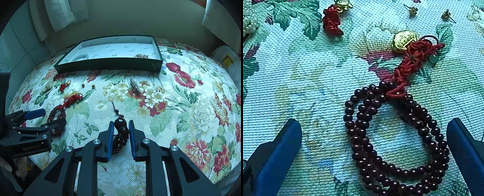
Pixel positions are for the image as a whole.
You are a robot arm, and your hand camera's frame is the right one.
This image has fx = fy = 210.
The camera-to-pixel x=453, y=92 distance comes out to 13.7 centimetres.
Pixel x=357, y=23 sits 15.3 centimetres from the camera.
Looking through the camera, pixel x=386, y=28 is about 15.2 centimetres away.
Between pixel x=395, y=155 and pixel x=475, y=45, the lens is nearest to pixel x=395, y=155.
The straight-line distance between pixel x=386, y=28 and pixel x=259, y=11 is 10.9 centimetres.
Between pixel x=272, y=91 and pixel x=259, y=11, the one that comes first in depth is pixel x=272, y=91.
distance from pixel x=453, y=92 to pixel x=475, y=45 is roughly 5.0 centimetres
